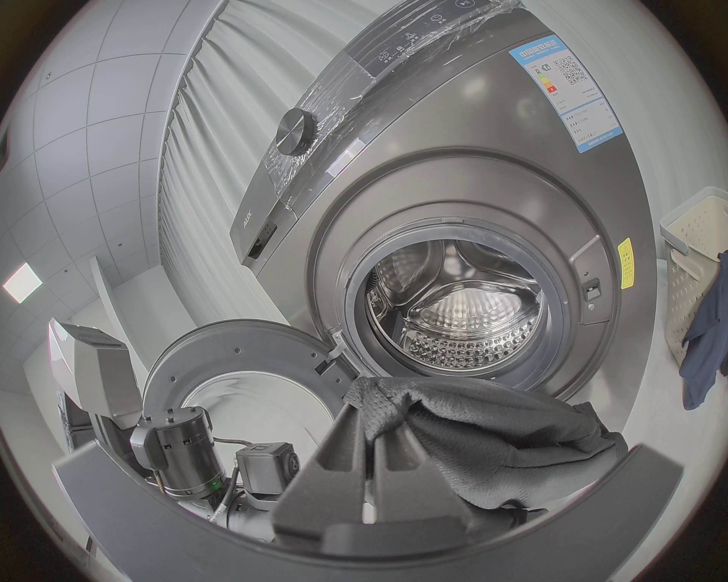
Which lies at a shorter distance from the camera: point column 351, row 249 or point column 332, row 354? point column 351, row 249
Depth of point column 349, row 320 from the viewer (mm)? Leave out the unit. 322
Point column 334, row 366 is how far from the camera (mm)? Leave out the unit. 339
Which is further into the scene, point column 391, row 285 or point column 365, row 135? point column 391, row 285
